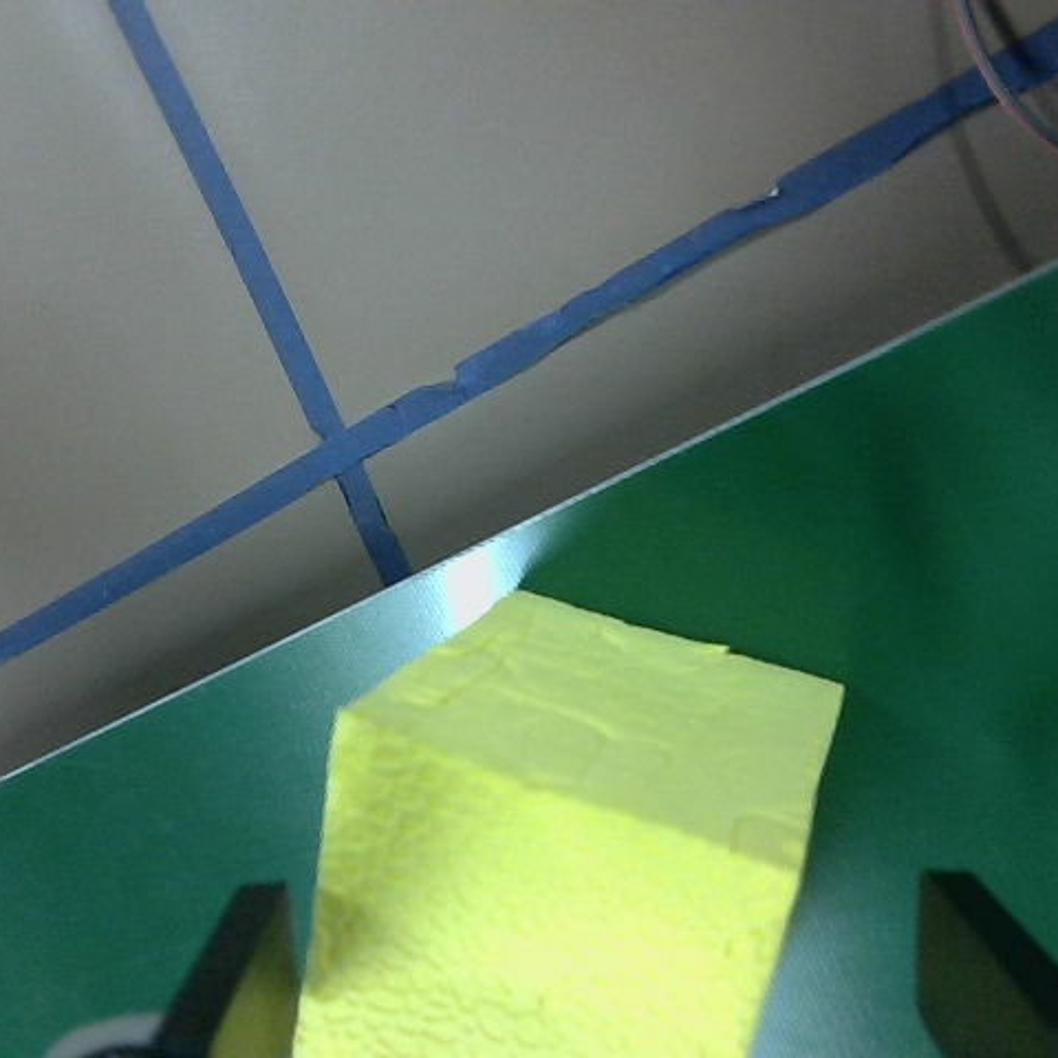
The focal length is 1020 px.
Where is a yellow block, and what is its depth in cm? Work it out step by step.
Location: (569, 799)
Opposite edges: (328, 815), (798, 871)
Size in pixels = √((798 - 328)² + (871 - 815)²) = 473 px
Actual size ≈ 6.2 cm
Depth = focal length · actual size / size in pixels = 1020 · 6.2 / 473 = 13.4 cm
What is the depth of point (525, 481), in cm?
26.1
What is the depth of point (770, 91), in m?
0.223
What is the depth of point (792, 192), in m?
0.225
